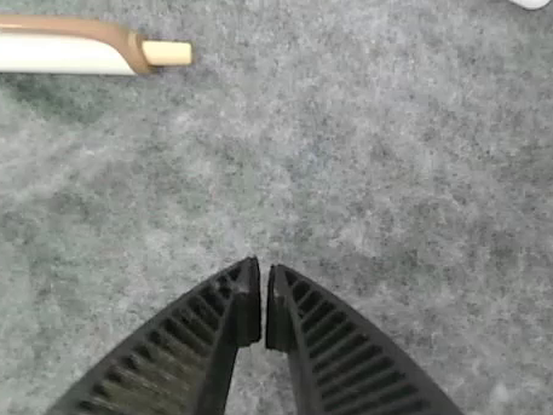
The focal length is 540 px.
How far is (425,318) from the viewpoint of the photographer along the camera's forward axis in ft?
0.54

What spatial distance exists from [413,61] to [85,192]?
10.6 centimetres

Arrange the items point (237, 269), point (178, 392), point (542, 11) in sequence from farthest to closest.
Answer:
1. point (542, 11)
2. point (237, 269)
3. point (178, 392)

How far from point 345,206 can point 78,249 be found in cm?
8.0

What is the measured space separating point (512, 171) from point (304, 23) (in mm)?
77

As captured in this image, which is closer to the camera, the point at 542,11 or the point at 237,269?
the point at 237,269

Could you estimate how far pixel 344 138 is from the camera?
164 mm

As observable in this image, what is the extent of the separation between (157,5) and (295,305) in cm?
10.1

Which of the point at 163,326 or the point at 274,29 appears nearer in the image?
the point at 163,326

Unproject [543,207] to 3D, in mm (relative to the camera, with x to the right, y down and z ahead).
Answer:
(81, 0, 163)

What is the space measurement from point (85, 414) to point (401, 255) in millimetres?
104

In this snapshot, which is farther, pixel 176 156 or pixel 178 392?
pixel 176 156

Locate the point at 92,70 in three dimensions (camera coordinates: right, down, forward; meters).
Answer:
(-0.052, -0.039, 0.157)

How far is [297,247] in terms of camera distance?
16.5 centimetres

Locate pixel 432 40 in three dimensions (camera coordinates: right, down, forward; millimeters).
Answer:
(47, -51, 162)

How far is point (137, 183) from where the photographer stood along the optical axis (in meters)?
0.17

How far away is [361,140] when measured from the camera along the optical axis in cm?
16.3

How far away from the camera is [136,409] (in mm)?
90

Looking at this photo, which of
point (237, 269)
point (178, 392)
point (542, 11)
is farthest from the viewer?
point (542, 11)

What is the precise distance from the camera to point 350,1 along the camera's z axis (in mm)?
162

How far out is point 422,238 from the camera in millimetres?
164

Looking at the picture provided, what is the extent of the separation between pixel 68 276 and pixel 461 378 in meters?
0.12

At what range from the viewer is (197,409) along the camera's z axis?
0.09 metres
